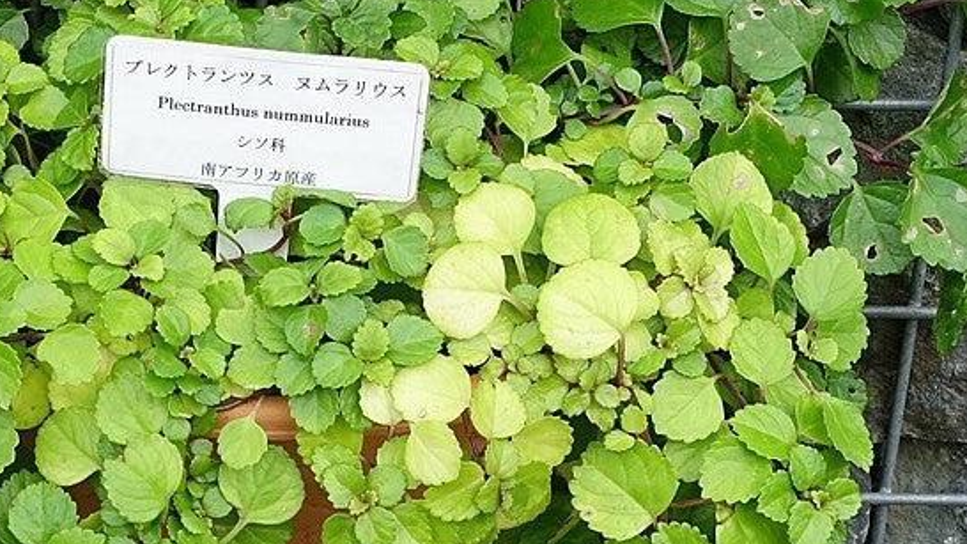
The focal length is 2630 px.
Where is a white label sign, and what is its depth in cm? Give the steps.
Pixel: (261, 117)
Opposite edges: (105, 103), (420, 135)
Apparent span = sqrt((420 - 105)**2 + (135 - 103)**2) = 317 px
Actual span ~ 12.3 cm
Distance from the camera = focal length * actual span / apparent span = 2630 * 12.3 / 317 = 102.0 cm
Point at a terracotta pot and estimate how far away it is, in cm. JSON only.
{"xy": [307, 523], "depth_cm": 100.3}
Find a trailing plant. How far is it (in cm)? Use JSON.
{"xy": [404, 344], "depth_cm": 96.5}
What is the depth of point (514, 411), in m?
0.957
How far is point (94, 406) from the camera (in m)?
0.975
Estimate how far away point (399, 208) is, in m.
1.024
